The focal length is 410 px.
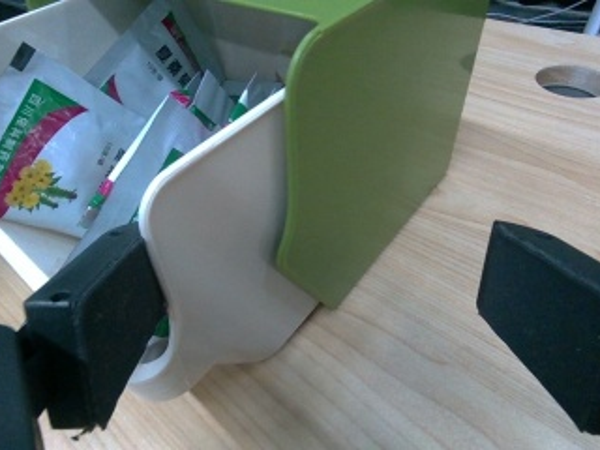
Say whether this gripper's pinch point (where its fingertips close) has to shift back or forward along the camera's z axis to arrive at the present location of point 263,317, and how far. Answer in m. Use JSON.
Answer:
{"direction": "forward", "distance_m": 0.036}

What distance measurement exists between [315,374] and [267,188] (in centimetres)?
10.2

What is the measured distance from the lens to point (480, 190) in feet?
0.781

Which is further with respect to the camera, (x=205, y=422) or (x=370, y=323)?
(x=370, y=323)

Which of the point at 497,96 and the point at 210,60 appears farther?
the point at 497,96

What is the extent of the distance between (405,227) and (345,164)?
0.101m

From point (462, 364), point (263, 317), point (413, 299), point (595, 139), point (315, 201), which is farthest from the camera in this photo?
point (595, 139)

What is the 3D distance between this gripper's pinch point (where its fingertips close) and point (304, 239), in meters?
0.019

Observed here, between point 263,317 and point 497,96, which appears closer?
point 263,317

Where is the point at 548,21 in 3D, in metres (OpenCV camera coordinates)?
(0.995, -0.818, 1.673)

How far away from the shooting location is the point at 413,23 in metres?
0.129

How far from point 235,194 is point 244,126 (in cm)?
1.5

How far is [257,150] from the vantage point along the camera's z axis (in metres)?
0.088

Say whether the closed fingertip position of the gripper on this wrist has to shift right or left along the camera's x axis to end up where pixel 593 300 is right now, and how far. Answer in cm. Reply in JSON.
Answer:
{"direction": "right", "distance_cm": 4.4}

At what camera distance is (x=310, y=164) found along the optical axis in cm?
11.4

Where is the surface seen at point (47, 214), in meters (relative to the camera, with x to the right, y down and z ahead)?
(-0.099, -0.004, 0.154)

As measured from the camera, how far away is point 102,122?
0.167 meters

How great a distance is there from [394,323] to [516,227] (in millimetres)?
102

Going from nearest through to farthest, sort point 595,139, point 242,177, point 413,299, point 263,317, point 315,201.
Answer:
point 242,177 < point 315,201 < point 263,317 < point 413,299 < point 595,139

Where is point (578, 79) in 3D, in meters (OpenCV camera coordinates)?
(0.217, -0.114, 0.327)

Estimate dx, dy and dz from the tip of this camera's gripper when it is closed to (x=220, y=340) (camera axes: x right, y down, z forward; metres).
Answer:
(-0.027, 0.028, 0.009)

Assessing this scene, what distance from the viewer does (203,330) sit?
0.107 m

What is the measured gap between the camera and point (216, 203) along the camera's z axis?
3.41 inches

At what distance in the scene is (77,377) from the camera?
0.062m

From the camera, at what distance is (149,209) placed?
75 millimetres

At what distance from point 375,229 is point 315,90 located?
0.312ft

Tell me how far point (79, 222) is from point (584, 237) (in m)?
0.236
